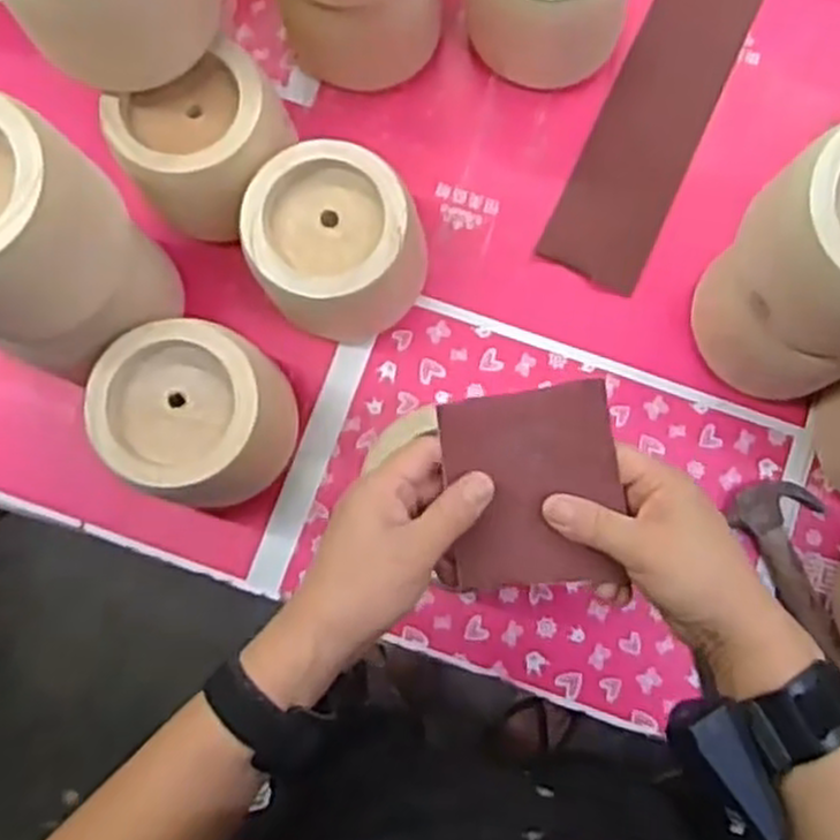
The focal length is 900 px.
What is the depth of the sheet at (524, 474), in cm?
48.0
